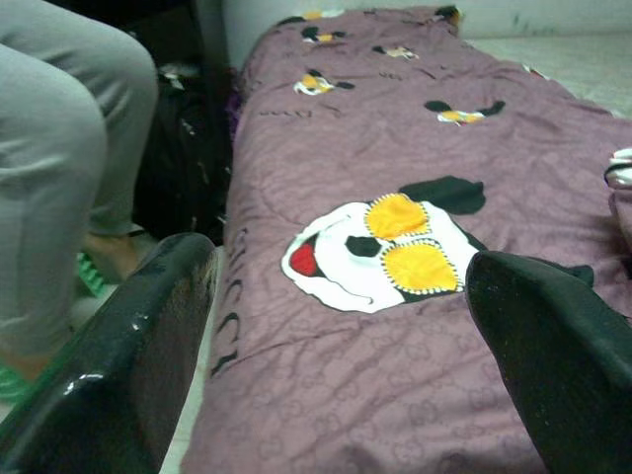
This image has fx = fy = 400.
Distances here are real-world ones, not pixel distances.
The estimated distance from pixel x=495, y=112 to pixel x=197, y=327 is 0.765 m.
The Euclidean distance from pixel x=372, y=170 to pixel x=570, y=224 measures 0.242 m.
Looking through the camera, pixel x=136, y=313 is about 0.063 m away.
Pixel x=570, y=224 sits 0.412 m from the camera.
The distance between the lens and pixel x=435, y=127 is 0.672 m.
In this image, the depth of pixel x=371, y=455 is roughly 0.214 m.
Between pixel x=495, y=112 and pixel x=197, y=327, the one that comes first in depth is pixel x=197, y=327.
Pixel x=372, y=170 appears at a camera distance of 0.546 m.
